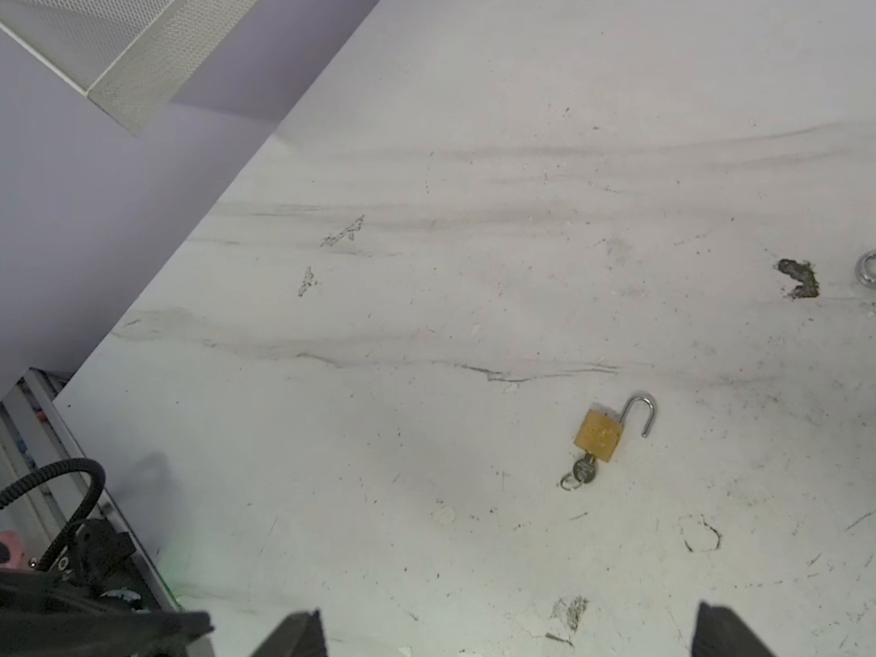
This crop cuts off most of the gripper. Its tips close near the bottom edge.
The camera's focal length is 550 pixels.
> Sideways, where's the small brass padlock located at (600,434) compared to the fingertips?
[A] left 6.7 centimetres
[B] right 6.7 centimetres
B
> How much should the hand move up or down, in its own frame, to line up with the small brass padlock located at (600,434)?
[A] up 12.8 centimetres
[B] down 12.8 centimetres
B
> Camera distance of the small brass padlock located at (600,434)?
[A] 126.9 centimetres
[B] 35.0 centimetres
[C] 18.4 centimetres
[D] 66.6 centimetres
B
